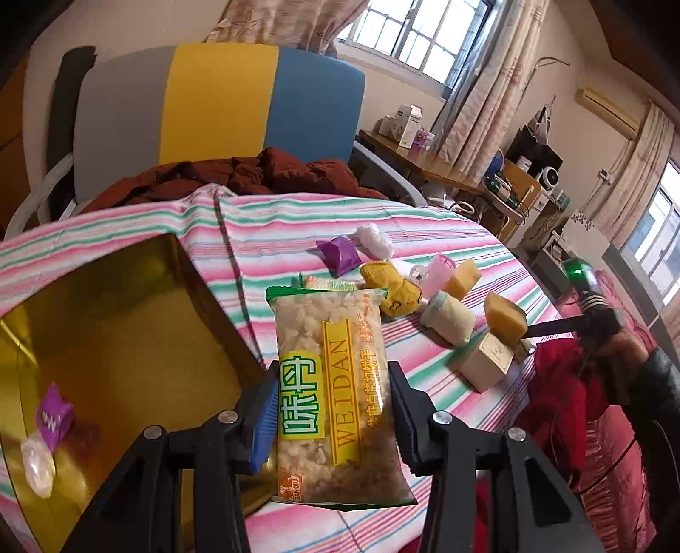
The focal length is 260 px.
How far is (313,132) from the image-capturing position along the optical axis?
2.736ft

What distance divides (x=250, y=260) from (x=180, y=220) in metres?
0.151

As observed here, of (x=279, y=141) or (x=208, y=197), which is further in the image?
(x=279, y=141)

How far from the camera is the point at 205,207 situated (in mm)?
369

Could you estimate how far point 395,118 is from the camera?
1.091 metres

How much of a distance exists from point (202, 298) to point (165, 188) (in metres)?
0.457

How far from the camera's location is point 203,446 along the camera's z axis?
61 mm

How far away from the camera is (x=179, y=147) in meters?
0.656

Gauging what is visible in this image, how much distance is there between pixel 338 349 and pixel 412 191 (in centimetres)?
78.2

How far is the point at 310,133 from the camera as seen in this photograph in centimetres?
83.1

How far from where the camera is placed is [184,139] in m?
0.646

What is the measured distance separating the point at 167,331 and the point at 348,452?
0.740 feet

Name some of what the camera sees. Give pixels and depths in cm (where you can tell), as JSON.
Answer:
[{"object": "whitish sweet", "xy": [37, 466]}, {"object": "snack packet", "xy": [334, 396], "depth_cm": 9.6}, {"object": "gold box", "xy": [115, 349], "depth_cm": 19.0}, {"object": "purple foil sachet", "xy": [340, 257], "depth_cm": 35.5}, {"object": "purple wrapper", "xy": [53, 417]}, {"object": "rolled cream towel", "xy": [449, 319], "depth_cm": 31.0}]

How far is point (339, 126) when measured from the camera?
2.826 feet

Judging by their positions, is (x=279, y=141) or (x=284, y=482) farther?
(x=279, y=141)

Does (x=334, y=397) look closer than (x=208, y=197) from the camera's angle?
Yes

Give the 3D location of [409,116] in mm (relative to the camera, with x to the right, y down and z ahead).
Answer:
(357, -859, 997)

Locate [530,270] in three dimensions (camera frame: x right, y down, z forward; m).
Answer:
(1.968, -0.266, 2.077)
